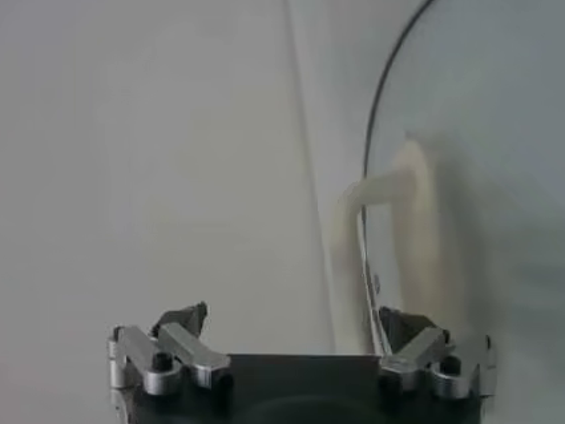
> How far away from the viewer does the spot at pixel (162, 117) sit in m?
0.488 m
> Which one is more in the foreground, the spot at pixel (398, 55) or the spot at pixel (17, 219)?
the spot at pixel (398, 55)
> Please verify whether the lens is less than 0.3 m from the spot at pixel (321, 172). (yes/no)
no
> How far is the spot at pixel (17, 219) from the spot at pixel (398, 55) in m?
0.404 m
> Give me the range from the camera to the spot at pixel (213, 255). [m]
0.479 m
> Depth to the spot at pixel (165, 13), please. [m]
0.502 m
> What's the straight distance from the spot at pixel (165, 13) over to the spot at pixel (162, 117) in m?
0.124 m
